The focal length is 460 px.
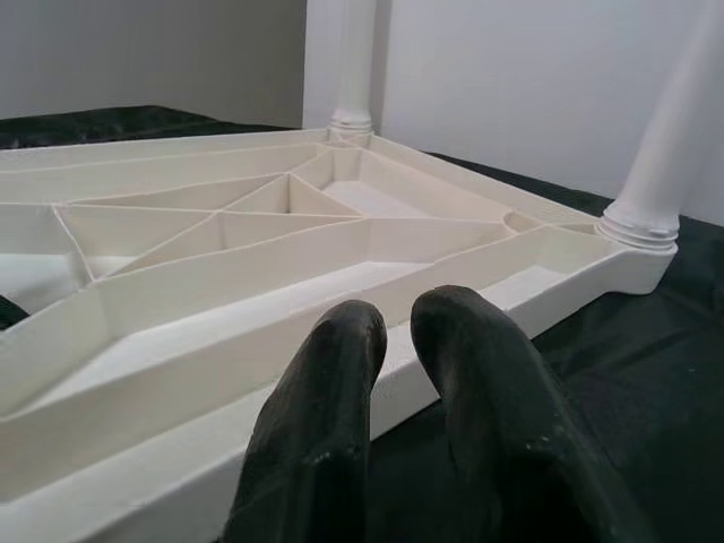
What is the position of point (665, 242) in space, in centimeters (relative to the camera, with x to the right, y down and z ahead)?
(17.8, -1.3, 26.6)

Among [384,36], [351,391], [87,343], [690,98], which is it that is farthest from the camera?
[384,36]

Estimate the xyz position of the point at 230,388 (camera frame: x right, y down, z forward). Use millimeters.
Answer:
(-45, 43, 158)

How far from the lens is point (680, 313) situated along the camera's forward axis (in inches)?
10.73

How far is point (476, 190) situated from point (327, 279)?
14.5 cm

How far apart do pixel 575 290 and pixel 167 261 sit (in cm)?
21.3

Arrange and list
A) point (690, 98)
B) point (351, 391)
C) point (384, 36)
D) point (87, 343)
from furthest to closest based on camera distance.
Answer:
point (384, 36)
point (690, 98)
point (87, 343)
point (351, 391)

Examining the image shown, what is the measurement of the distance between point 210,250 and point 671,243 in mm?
266

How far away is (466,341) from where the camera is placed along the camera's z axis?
0.075 m

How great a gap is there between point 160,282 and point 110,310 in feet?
0.073

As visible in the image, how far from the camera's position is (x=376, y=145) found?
461 mm

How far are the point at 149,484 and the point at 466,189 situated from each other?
0.941 feet

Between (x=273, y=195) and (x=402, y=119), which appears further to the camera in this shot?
(x=402, y=119)

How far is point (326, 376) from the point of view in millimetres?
68

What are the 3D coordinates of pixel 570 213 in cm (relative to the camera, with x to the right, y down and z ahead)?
(13.4, -3.3, 29.1)

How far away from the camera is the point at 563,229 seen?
0.932ft

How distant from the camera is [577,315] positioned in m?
0.263

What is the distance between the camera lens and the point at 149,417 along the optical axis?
0.471 ft

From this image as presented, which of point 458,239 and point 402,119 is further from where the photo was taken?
point 402,119

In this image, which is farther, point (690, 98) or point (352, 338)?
point (690, 98)

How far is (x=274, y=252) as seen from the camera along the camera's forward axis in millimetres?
235

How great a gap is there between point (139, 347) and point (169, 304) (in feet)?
0.076

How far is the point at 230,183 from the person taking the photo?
0.996ft
